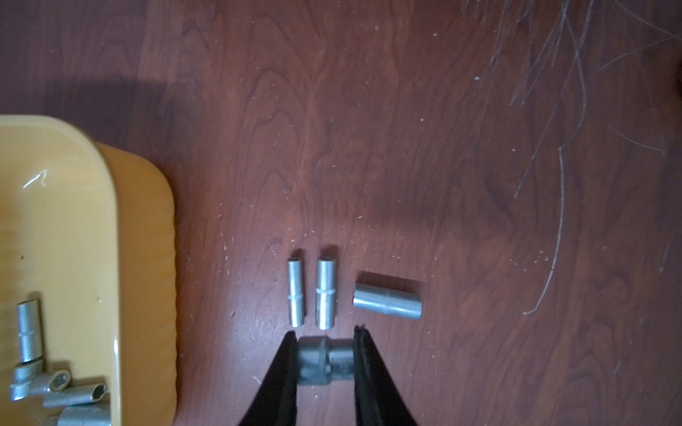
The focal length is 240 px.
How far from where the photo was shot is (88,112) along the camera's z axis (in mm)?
199

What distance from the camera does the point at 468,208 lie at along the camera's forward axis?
17.4 cm

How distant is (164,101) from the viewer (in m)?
0.194

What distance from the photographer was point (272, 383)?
0.069 metres

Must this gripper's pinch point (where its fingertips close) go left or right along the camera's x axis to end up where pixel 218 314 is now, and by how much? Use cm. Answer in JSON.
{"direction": "left", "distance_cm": 9.2}

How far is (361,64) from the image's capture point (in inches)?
7.06

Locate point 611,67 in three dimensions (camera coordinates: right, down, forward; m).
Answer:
(0.192, -0.091, 0.164)

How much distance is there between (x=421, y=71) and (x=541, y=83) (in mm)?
83

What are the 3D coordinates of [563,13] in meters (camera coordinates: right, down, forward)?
(0.161, -0.128, 0.166)

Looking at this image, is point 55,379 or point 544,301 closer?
point 544,301

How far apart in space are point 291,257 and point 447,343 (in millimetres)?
131

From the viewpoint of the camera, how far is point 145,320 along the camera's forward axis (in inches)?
5.97

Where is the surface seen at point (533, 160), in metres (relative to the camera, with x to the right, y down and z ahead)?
(0.143, -0.033, 0.170)

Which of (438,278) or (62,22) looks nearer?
(438,278)

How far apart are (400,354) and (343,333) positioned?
45 millimetres

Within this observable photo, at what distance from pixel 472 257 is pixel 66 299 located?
1.078 ft

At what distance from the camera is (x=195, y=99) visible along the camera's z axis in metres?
0.192

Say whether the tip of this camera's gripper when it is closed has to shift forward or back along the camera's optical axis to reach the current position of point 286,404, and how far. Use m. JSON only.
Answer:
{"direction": "back", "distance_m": 0.018}

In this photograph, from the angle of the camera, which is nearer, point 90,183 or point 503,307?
point 503,307

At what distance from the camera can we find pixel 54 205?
0.651 ft

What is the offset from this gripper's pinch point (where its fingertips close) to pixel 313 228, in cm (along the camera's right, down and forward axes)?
(-1.5, -3.8, 9.0)

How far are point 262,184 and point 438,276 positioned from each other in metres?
0.149

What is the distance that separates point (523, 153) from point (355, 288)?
0.150 metres

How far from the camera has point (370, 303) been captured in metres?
0.167

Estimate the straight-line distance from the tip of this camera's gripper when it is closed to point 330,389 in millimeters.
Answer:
120
